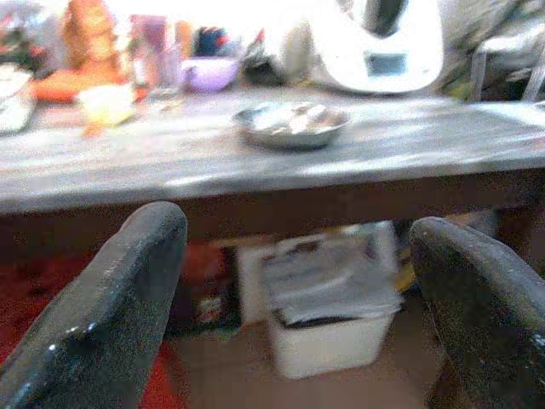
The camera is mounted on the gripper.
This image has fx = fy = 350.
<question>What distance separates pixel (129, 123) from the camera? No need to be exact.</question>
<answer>21 inches</answer>
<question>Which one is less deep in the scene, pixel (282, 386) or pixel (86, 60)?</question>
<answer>Pixel (86, 60)</answer>
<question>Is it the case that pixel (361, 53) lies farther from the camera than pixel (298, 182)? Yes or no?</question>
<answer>Yes</answer>
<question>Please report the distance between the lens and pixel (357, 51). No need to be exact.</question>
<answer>29 inches</answer>
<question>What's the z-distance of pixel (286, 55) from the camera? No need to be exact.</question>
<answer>37 inches</answer>
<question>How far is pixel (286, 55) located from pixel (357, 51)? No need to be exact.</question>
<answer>10 inches</answer>
